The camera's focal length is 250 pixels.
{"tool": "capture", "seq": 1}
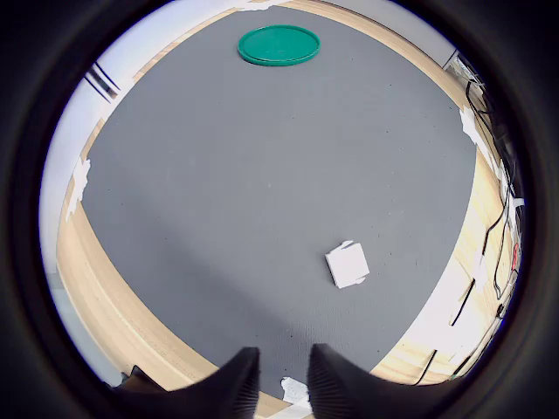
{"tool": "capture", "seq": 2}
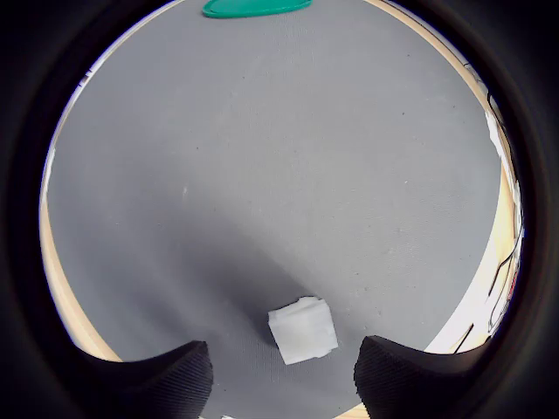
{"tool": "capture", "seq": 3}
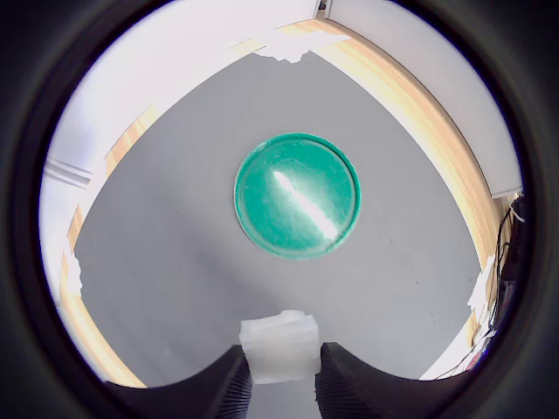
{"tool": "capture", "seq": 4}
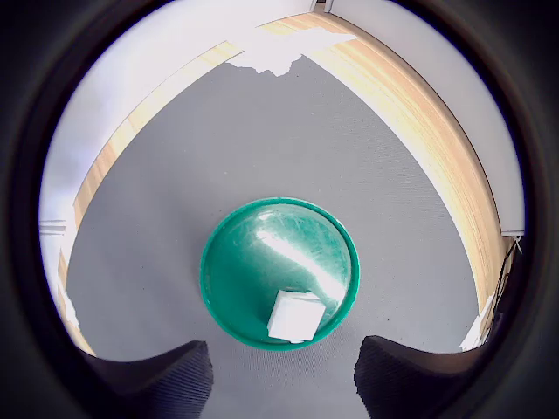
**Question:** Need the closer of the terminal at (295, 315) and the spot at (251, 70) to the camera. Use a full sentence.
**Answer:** Of the terminal at (295, 315) and the spot at (251, 70), the camera is closer to the terminal at (295, 315).

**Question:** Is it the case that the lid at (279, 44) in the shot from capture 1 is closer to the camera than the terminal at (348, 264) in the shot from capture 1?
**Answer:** no

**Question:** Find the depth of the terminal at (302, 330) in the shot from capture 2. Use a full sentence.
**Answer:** The camera is separated from the terminal at (302, 330) in the shot from capture 2 by 8.7 cm.

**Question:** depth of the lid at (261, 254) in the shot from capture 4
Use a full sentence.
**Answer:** In camera coordinates, the lid at (261, 254) in the shot from capture 4 has a depth of 12.8 cm.

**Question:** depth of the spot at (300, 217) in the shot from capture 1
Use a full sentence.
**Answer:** The camera sees the spot at (300, 217) in the shot from capture 1 at a depth of 17.0 cm.

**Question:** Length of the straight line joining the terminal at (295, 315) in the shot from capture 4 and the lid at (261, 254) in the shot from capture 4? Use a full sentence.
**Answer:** The distance of the terminal at (295, 315) in the shot from capture 4 from the lid at (261, 254) in the shot from capture 4 is about 3.7 cm.

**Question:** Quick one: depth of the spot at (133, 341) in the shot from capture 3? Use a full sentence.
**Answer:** Along the camera's viewing axis, the spot at (133, 341) in the shot from capture 3 is 15.3 cm out.

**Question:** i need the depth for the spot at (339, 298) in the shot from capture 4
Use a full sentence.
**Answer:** The camera sees the spot at (339, 298) in the shot from capture 4 at a depth of 12.8 cm.

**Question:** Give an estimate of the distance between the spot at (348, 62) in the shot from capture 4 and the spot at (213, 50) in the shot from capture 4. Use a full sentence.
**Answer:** The spot at (348, 62) in the shot from capture 4 and the spot at (213, 50) in the shot from capture 4 sit about 10.9 cm from each other.

